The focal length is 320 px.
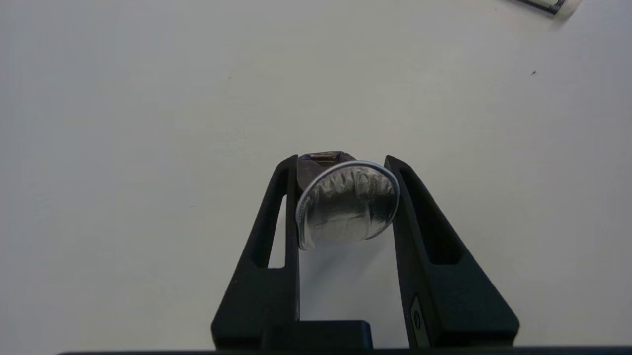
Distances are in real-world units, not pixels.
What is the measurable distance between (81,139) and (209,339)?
0.417 ft

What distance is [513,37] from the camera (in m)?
0.175

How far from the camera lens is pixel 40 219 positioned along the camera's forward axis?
15.8 cm

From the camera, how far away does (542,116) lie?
0.523 feet

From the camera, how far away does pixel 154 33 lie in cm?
19.1

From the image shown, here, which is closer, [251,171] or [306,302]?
[306,302]

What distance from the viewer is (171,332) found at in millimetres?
137

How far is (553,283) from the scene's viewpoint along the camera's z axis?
13.5cm

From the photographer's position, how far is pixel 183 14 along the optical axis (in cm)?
19.4

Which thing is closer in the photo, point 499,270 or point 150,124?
point 499,270

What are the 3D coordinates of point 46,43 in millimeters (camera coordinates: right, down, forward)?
(-167, -85, 193)

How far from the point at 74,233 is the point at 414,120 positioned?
178 mm

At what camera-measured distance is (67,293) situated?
0.477 ft

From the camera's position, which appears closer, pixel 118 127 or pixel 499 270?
pixel 499 270

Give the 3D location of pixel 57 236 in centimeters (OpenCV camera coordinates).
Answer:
(-12.9, 2.7, 15.4)

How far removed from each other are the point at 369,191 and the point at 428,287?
0.034 meters

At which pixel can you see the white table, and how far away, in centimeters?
[148,124], 17.1 centimeters

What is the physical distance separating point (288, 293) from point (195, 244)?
9.5cm
